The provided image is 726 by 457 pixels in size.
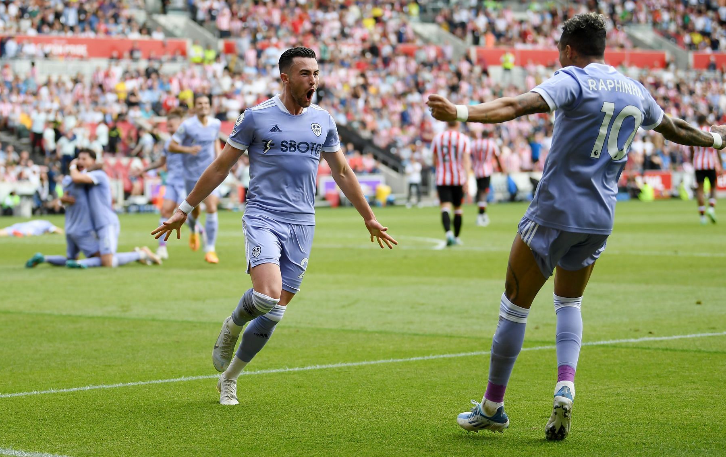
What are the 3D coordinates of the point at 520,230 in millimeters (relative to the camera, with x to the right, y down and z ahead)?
(844, 10, 5616)

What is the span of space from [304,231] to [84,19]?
1377 inches

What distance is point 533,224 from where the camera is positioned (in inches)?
216

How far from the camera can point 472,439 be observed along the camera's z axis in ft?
18.3

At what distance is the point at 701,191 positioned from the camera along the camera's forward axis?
25.7 m

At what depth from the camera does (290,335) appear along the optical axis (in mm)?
9591

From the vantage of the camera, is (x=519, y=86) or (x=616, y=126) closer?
(x=616, y=126)

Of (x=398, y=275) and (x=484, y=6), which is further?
(x=484, y=6)

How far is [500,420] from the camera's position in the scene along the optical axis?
5.55 meters

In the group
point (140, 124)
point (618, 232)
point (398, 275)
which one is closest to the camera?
point (398, 275)

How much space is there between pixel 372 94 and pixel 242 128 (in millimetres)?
38099

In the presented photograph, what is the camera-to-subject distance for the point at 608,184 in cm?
556

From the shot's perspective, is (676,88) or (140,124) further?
(676,88)

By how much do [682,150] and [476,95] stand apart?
33.4ft

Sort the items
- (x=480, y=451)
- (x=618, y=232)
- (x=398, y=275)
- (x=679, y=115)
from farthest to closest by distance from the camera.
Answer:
(x=679, y=115) > (x=618, y=232) > (x=398, y=275) > (x=480, y=451)

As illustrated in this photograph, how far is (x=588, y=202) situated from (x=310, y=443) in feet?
6.27

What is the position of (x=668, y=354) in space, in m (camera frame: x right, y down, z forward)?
(2.38, 0.98, 8.16)

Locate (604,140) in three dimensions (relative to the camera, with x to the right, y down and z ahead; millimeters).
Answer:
(1258, -461, 5449)

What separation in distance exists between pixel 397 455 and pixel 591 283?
8.65 metres

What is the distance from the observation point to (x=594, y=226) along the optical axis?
17.9 ft

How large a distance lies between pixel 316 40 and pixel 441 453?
136 ft

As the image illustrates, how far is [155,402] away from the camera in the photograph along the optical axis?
6.57m

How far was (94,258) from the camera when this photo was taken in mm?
16149
